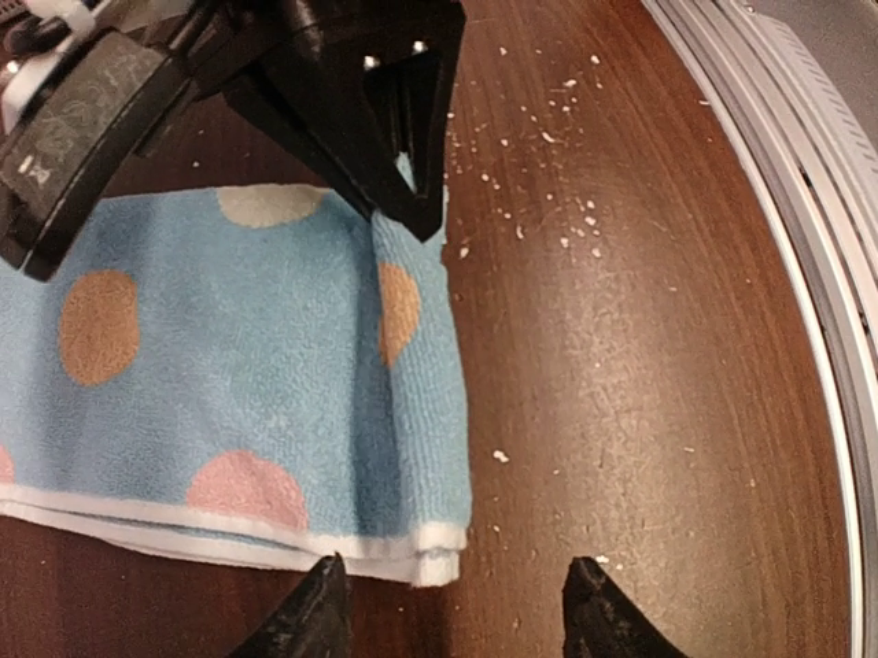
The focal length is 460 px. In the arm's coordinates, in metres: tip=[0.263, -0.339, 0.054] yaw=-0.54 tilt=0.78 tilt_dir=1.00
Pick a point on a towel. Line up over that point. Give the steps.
Towel: pixel (233, 377)
Where the gripper would land: (454, 572)
Error right in the image ≈ -0.071 m
Error up in the image ≈ 0.054 m
Image right, in the arm's axes = (cos(yaw), sin(yaw)) = (cos(-0.54), sin(-0.54)) = (0.858, -0.514)
Image up, in the arm's axes = (-sin(yaw), cos(yaw)) = (0.514, 0.858)
Move = error right * image right + error up * image up = -0.071 * (0.858, -0.514) + 0.054 * (0.514, 0.858) = (-0.033, 0.083) m
Target = tip + move = (0.263, -0.339) + (-0.033, 0.083) = (0.230, -0.256) m
Length of the move = sqrt((-0.033)^2 + 0.083^2) = 0.089 m
Lined up before moving (within 0.02 m)? 0.089 >= 0.02, so no
